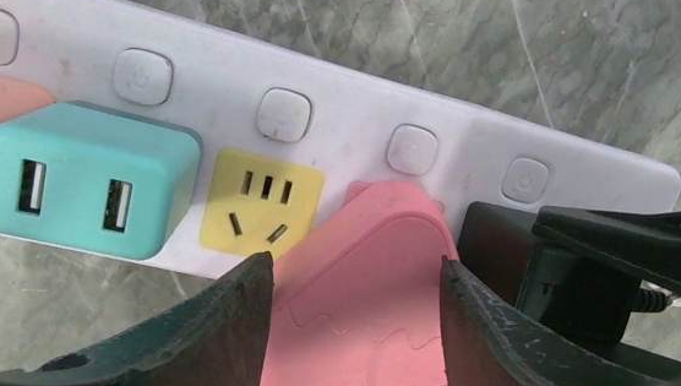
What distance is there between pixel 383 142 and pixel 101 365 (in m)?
0.11

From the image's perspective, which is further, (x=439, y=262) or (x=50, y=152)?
(x=439, y=262)

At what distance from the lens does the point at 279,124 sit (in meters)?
0.16

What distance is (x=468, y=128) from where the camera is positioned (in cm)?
17.0

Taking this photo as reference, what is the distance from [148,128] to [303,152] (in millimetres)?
46

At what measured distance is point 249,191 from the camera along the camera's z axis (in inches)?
6.72

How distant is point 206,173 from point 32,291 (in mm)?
94

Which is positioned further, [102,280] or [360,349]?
[102,280]

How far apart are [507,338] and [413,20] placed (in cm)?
13.5

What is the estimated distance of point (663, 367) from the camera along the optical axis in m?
0.13

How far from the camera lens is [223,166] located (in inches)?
6.60

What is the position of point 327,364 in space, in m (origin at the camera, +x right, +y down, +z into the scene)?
(-0.004, 0.051, 0.156)

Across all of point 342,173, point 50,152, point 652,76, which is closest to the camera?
point 50,152

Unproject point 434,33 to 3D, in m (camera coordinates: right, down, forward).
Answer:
(0.034, -0.058, 0.191)

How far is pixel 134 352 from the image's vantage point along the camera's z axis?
8.2cm

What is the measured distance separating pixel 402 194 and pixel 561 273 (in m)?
0.05

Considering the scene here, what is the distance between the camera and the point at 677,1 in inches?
7.65

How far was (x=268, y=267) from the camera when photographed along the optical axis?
0.14 meters

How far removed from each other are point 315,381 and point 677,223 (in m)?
0.11

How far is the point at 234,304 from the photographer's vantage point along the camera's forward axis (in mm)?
109

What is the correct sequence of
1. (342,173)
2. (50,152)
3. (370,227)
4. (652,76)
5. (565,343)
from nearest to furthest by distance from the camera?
1. (565,343)
2. (50,152)
3. (370,227)
4. (342,173)
5. (652,76)

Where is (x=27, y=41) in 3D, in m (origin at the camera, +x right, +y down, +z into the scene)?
(-0.087, -0.042, 0.154)
